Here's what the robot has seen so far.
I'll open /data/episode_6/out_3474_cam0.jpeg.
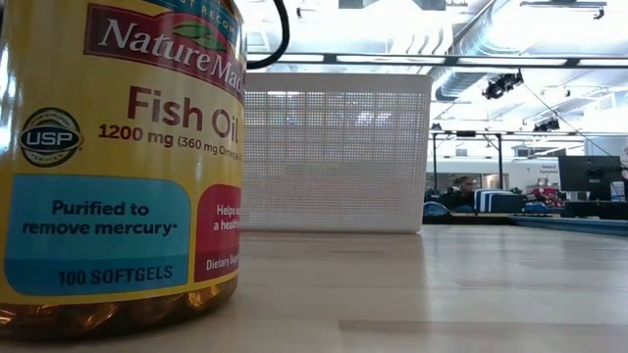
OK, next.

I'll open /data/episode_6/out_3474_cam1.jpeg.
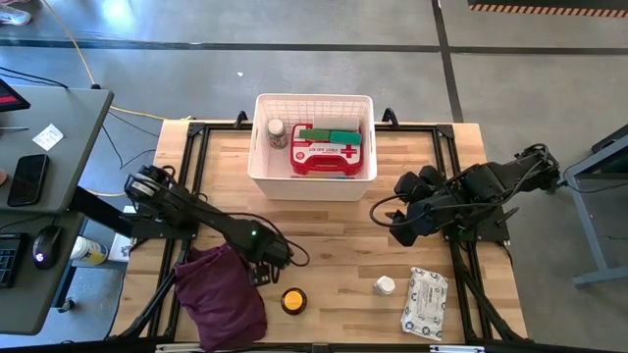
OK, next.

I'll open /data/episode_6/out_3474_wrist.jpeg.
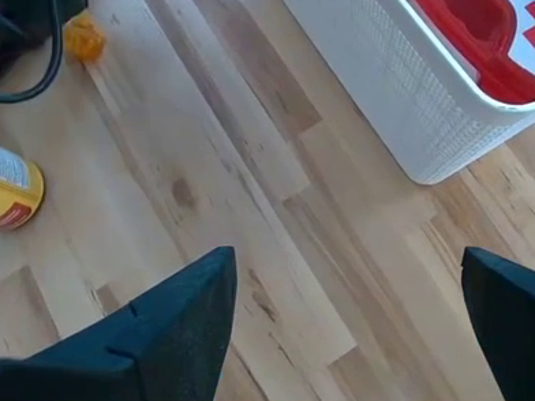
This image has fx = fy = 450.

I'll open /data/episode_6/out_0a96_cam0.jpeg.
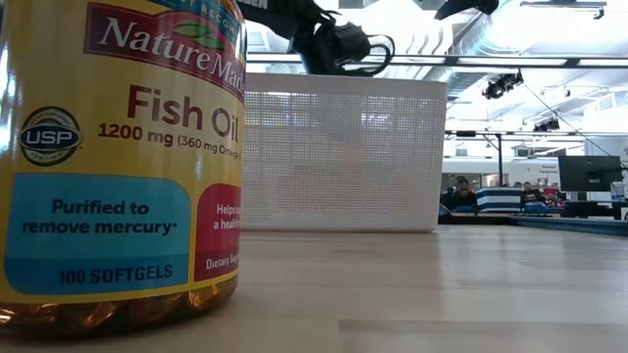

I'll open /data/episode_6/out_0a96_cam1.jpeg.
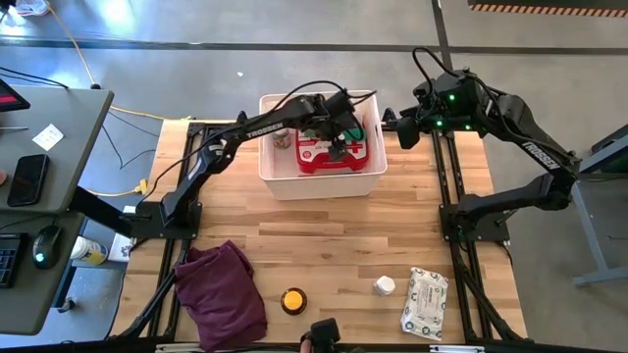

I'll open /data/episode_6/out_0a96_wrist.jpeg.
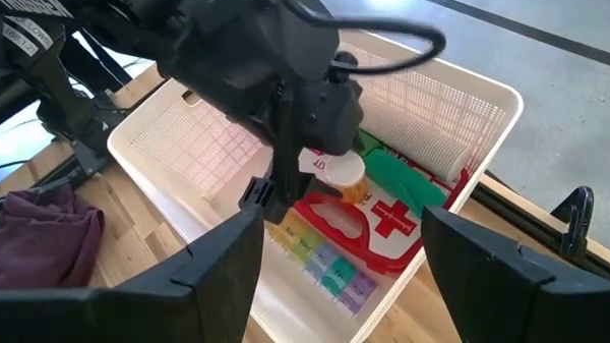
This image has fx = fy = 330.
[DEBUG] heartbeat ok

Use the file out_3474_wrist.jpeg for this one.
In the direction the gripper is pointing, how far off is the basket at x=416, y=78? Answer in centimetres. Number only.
17.1
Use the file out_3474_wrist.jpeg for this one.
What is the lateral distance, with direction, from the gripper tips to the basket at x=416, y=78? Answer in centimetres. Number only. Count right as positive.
+4.9
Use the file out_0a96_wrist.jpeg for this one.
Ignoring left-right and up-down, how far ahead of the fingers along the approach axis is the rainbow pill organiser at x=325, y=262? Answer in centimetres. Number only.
28.8
